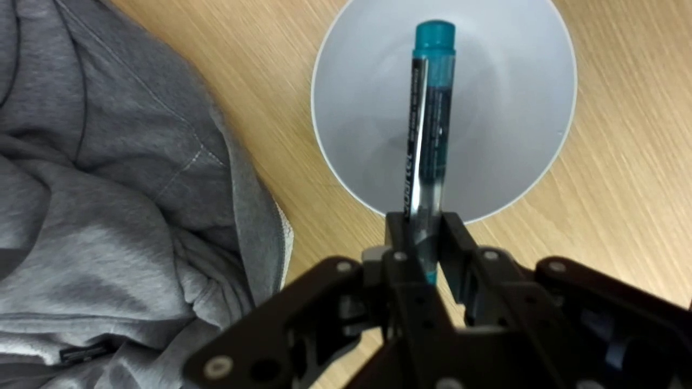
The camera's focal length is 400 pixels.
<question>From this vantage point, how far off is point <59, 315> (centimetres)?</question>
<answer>Roughly 25.8 centimeters.</answer>
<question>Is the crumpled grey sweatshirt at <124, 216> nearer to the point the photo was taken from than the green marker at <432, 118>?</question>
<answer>No.</answer>
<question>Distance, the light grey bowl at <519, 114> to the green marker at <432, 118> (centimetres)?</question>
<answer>Roughly 17.6 centimeters.</answer>
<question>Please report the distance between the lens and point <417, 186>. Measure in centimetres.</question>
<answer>Roughly 15.2 centimeters.</answer>
